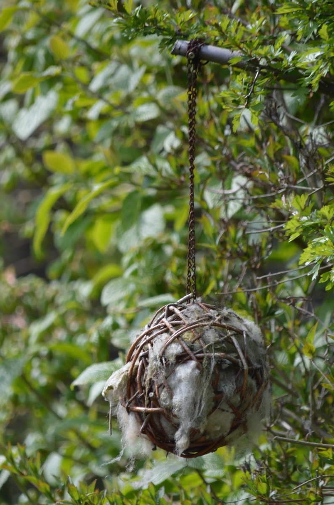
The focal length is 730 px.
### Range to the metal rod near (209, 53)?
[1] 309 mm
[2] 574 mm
[2]

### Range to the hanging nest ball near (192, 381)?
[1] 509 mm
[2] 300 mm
[1]

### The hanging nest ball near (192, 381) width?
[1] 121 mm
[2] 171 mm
[1]

